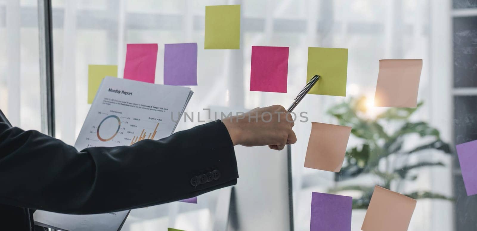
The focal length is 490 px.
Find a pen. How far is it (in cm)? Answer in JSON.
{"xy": [304, 92], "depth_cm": 78.8}
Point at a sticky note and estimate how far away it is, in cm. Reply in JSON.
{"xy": [398, 83], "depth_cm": 75.4}
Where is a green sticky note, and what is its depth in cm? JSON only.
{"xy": [328, 70], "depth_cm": 79.1}
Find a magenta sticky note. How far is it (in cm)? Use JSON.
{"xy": [269, 69], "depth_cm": 83.6}
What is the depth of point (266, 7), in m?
0.85
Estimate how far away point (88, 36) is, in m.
0.98
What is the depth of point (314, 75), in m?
0.80
